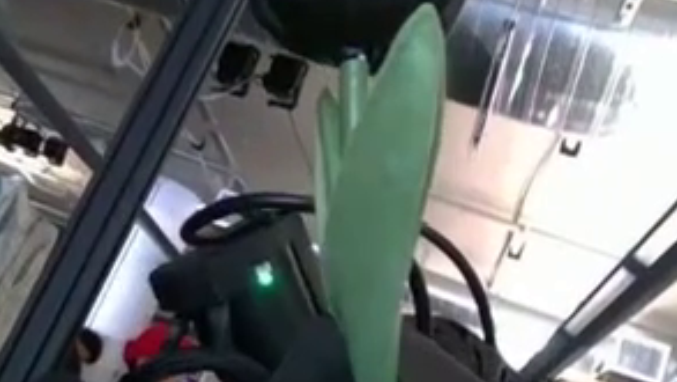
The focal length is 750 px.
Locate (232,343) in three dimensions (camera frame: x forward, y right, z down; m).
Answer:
(0.319, -0.047, 0.066)

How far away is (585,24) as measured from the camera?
2.287 meters

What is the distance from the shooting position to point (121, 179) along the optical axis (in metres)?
0.544

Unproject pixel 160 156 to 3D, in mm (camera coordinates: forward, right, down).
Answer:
(562, -136, -26)

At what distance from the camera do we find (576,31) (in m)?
2.316

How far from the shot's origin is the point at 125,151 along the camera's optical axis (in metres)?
0.551

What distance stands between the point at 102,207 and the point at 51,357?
0.371ft

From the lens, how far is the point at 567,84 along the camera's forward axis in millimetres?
2503

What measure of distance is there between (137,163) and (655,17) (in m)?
1.984

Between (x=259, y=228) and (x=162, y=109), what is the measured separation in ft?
0.819

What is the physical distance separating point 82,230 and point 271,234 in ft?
0.775

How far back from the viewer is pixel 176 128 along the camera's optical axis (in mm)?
570

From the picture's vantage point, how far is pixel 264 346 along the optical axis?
1.042 feet

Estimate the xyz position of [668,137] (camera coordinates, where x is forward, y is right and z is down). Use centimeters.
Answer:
(254.3, 106.2, -16.8)

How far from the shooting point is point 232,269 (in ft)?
1.078

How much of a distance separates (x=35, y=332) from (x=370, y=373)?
1.548ft

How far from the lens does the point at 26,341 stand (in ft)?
1.620
